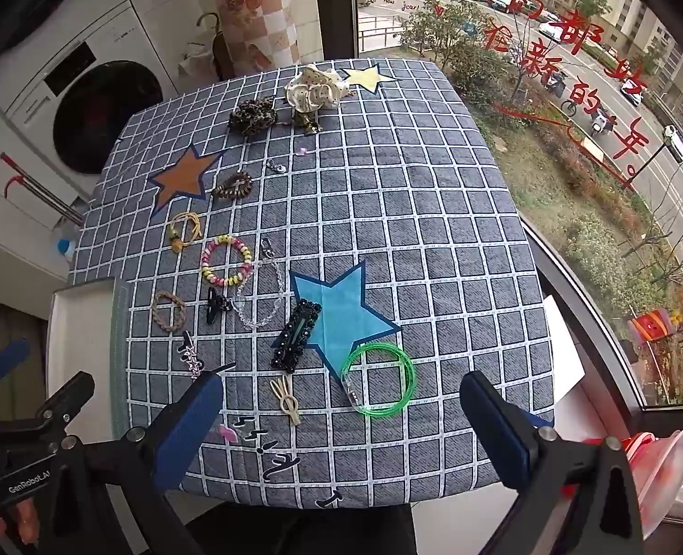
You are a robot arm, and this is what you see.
**The surface at (220, 272) is how far from the camera?**
32.6 centimetres

**Camera distance of the surface at (399, 474)?**
23.8 centimetres

**How much distance separates the camera from the surface at (475, 288)?**
30.2 centimetres

**From the camera's point of view, is the surface at (295, 218) more than 10 centimetres away?**
Yes

**Which one is more distant from the lens: the surface at (432, 223) or the surface at (194, 404)?**
The surface at (432, 223)

**How far does the surface at (358, 418) lie from the point of view of this shot?**
26.1 centimetres

